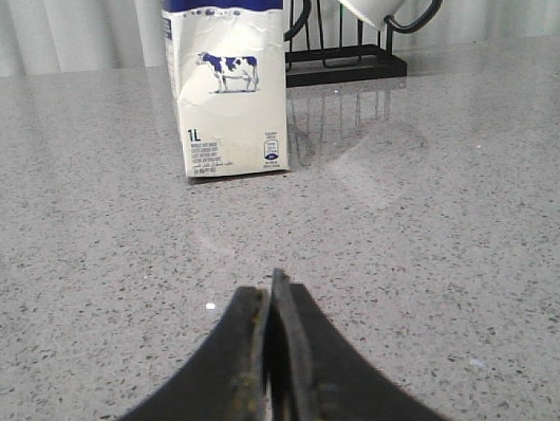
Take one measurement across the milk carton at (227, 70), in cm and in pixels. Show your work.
Actual span ≈ 7.3 cm
Edges: (170, 73), (284, 68)
Apparent span = √((284 − 170)² + (73 − 68)²) = 114 px
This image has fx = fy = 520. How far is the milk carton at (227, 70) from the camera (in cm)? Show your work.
Depth = focal length × actual span / apparent span = 520 × 7.3 / 114 = 33.3 cm
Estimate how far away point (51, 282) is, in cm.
26.6
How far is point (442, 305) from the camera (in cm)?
22.9
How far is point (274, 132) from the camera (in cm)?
35.3
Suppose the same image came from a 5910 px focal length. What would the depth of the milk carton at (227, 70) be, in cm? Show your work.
Depth = focal length × actual span / apparent span = 5910 × 7.3 / 114 = 378.4 cm
